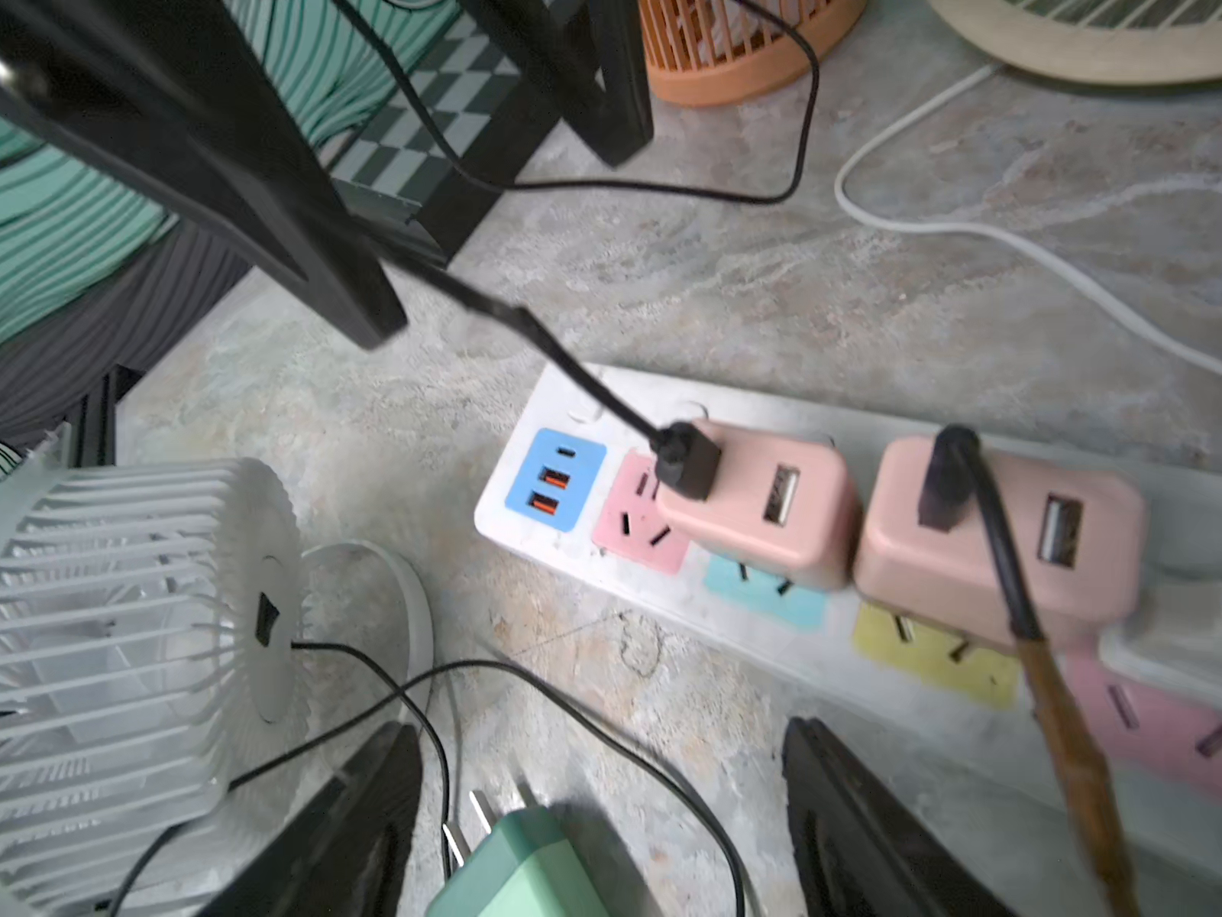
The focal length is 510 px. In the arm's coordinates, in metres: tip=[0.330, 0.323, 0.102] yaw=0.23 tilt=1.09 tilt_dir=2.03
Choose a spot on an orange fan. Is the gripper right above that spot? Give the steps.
Orange fan: pixel (718, 48)
Going straight down, the gripper lands at: (707, 776)
Offset right in the image ≈ 0.054 m
Offset up in the image ≈ 0.316 m
Image right, in the arm's axes = (cos(yaw), sin(yaw)) = (cos(0.23), sin(0.23)) = (0.974, 0.228)
Image up, in the arm's axes = (-sin(yaw), cos(yaw)) = (-0.228, 0.974)
Move = offset right × image right + offset up × image up = 0.054 × (0.974, 0.228) + 0.316 × (-0.228, 0.974) = (-0.019, 0.320) m
Goal = tip + move = (0.330, 0.323) + (-0.019, 0.320) = (0.311, 0.643) m
Length of the move = √((-0.019)² + 0.320²) = 0.321 m
Lined up (within 0.02 m)? 0.321 ≥ 0.02, so no
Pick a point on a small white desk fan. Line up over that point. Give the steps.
Small white desk fan: pixel (82, 635)
Going straight down, the gripper lands at: (707, 776)
Offset right in the image ≈ -0.147 m
Offset up in the image ≈ 0.027 m
Image right, in the arm's axes = (cos(yaw), sin(yaw)) = (cos(0.23), sin(0.23)) = (0.974, 0.228)
Image up, in the arm's axes = (-sin(yaw), cos(yaw)) = (-0.228, 0.974)
Move = offset right × image right + offset up × image up = -0.147 × (0.974, 0.228) + 0.027 × (-0.228, 0.974) = (-0.149, -0.007) m
Goal = tip + move = (0.330, 0.323) + (-0.149, -0.007) = (0.181, 0.316) m
Length of the move = √((-0.149)² + (-0.007)²) = 0.149 m
Lined up already (within 0.02 m)? 0.149 ≥ 0.02, so no
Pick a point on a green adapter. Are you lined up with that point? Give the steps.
Green adapter: pixel (526, 866)
Going straight down, the gripper lands at: (707, 776)
Offset right in the image ≈ -0.053 m
Offset up in the image ≈ -0.023 m
Image right, in the arm's axes = (cos(yaw), sin(yaw)) = (cos(0.23), sin(0.23)) = (0.974, 0.228)
Image up, in the arm's axes = (-sin(yaw), cos(yaw)) = (-0.228, 0.974)
Move = offset right × image right + offset up × image up = -0.053 × (0.974, 0.228) + (-0.023) × (-0.228, 0.974) = (-0.046, -0.034) m
Goal = tip + move = (0.330, 0.323) + (-0.046, -0.034) = (0.284, 0.289) m
Length of the move = √((-0.046)² + (-0.034)²) = 0.057 m
Lined up (within 0.02 m)? 0.057 ≥ 0.02, so no
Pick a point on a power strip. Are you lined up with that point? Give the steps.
Power strip: pixel (827, 652)
Going straight down, the gripper lands at: (707, 776)
Offset right in the image ≈ 0.044 m
Offset up in the image ≈ 0.026 m
Image right, in the arm's axes = (cos(yaw), sin(yaw)) = (cos(0.23), sin(0.23)) = (0.974, 0.228)
Image up, in the arm's axes = (-sin(yaw), cos(yaw)) = (-0.228, 0.974)
Move = offset right × image right + offset up × image up = 0.044 × (0.974, 0.228) + 0.026 × (-0.228, 0.974) = (0.037, 0.035) m
Goal = tip + move = (0.330, 0.323) + (0.037, 0.035) = (0.367, 0.358) m
Length of the move = √(0.037² + 0.035²) = 0.051 m
Lined up (within 0.02 m)? 0.051 ≥ 0.02, so no
